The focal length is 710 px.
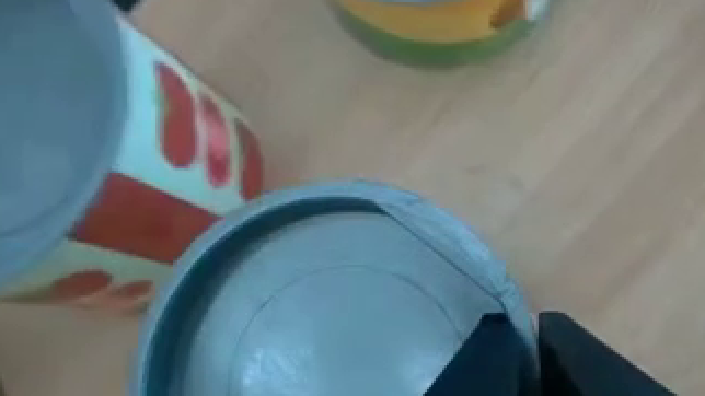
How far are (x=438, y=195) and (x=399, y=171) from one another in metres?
0.011

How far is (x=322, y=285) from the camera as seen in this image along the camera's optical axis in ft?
0.369

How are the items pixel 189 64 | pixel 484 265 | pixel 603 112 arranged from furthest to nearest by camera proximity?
pixel 189 64
pixel 603 112
pixel 484 265

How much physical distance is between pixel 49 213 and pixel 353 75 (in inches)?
3.07

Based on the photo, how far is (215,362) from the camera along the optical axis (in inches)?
4.51

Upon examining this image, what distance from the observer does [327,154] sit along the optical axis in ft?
0.567

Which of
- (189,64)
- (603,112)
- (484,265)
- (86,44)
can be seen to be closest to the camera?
(484,265)

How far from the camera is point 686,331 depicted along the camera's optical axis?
141 millimetres

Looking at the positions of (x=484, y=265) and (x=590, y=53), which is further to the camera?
(x=590, y=53)

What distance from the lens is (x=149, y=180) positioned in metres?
0.127

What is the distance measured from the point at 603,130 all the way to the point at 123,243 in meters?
0.102

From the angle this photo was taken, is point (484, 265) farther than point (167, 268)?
No

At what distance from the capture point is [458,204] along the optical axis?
6.35 inches

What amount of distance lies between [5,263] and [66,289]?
0.014m

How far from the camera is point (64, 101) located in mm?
129

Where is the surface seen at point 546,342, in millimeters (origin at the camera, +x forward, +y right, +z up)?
(92, 26, -19)

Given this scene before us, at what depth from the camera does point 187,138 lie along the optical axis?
0.454 feet

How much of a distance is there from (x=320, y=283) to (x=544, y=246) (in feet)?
0.205

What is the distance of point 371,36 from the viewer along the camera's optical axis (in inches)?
6.44

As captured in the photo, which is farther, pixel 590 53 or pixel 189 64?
pixel 189 64

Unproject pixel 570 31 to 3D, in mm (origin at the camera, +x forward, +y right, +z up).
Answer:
(163, 51, 39)

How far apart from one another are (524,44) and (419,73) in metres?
0.026

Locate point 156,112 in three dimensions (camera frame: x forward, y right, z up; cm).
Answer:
(12.8, -3.3, 1.5)
